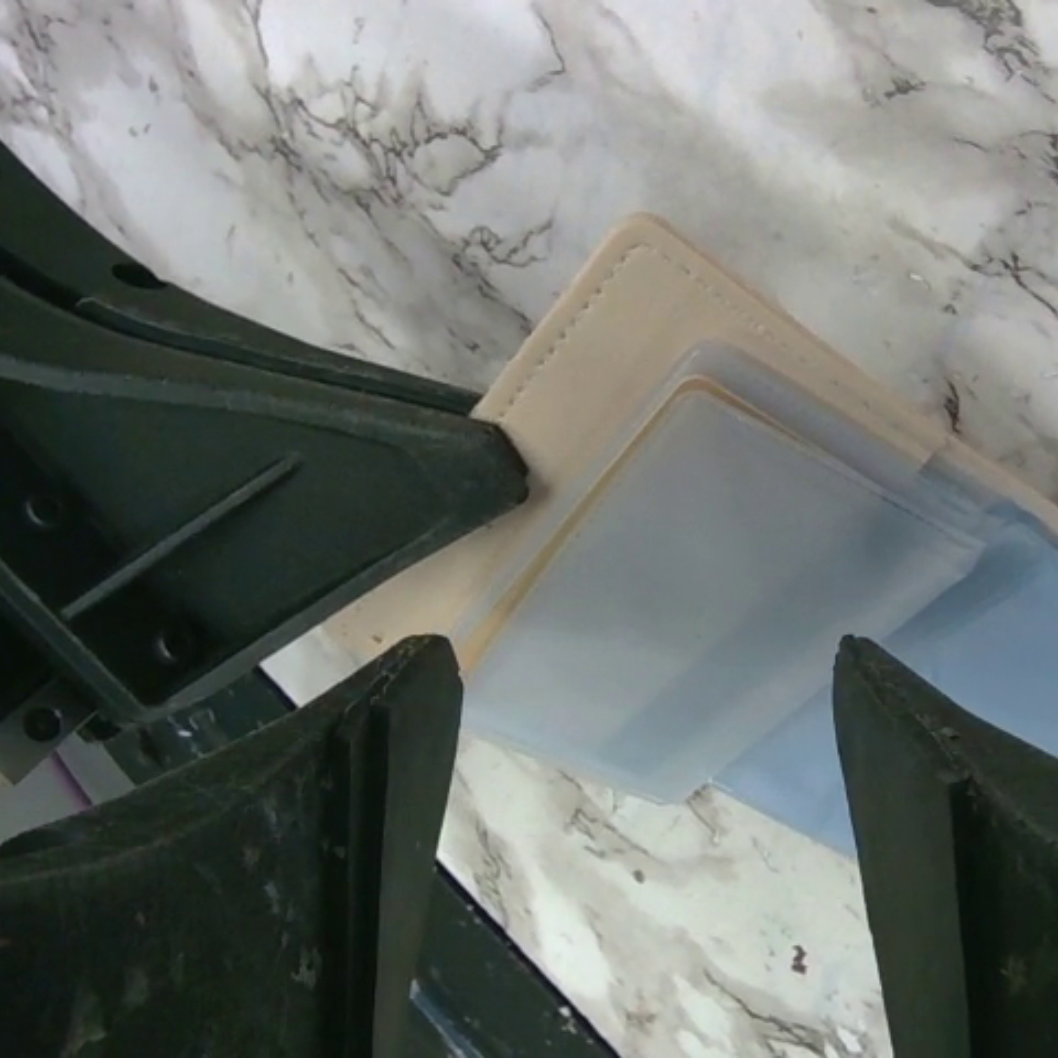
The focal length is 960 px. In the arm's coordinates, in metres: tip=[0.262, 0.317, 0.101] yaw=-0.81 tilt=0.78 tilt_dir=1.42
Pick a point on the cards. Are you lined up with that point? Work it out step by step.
Cards: pixel (719, 585)
Spot straight below the gripper: (685, 628)
Error right in the image ≈ 0.007 m
Error up in the image ≈ 0.009 m
Image right, in the arm's axes = (cos(yaw), sin(yaw)) = (cos(-0.81), sin(-0.81)) = (0.689, -0.724)
Image up, in the arm's axes = (-sin(yaw), cos(yaw)) = (0.724, 0.689)
Move = error right × image right + error up × image up = 0.007 × (0.689, -0.724) + 0.009 × (0.724, 0.689) = (0.011, 0.001) m
Target = tip + move = (0.262, 0.317) + (0.011, 0.001) = (0.273, 0.318) m
Distance to move = √(0.011² + 0.001²) = 0.011 m
Lined up (within 0.02 m)? 0.011 < 0.02, so yes
